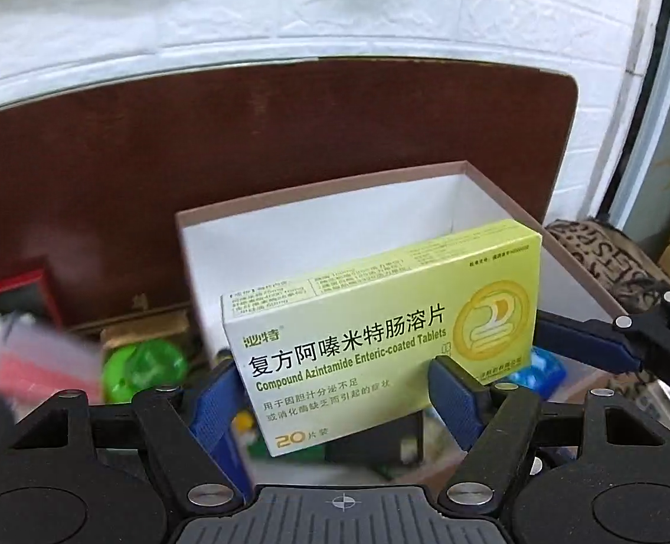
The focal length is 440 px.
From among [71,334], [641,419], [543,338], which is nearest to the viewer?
[641,419]

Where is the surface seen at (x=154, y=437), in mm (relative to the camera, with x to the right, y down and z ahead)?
(-35, 32, 76)

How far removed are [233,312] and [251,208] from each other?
25.9cm

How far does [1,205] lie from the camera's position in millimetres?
281

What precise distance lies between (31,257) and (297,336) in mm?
315

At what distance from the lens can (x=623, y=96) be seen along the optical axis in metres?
0.584

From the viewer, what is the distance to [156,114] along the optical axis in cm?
30.3

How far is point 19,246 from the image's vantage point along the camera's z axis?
12.09 inches

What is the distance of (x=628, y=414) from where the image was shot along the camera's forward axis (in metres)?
0.076

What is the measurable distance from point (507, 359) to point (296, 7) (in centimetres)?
32.1

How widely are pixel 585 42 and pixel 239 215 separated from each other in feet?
1.724

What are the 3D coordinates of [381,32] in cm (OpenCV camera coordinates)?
(4.3, -22.5, 37.0)

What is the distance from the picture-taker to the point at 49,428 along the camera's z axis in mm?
78

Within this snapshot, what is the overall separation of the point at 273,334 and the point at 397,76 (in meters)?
0.316

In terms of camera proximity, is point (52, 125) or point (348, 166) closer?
point (52, 125)

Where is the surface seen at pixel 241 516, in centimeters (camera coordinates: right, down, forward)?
(-1.4, 3.7, 5.8)

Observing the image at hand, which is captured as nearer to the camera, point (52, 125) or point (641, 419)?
point (641, 419)

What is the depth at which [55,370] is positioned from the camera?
29.4cm

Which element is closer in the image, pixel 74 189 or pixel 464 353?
pixel 464 353

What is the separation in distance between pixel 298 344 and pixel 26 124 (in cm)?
28.5

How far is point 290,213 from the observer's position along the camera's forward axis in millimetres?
397

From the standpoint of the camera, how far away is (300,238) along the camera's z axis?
421 mm

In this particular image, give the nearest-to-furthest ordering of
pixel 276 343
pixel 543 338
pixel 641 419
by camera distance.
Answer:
1. pixel 641 419
2. pixel 276 343
3. pixel 543 338
